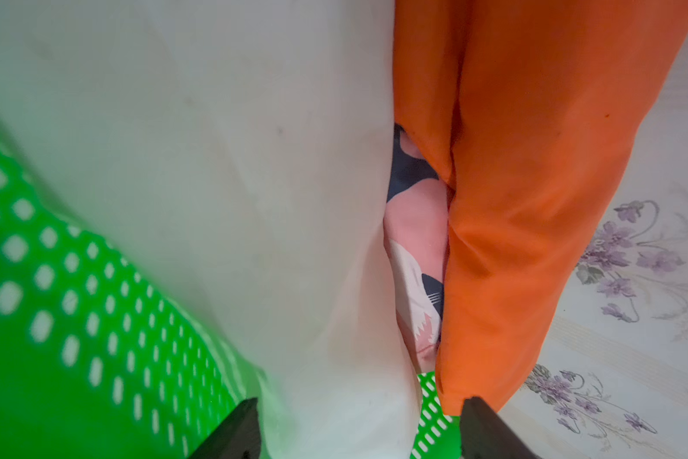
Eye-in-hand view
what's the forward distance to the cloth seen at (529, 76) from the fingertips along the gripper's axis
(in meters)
~0.053 meters

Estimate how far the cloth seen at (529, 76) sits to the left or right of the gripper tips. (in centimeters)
5.7 centimeters to the right

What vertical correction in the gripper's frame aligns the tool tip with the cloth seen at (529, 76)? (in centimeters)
9.2 centimeters up

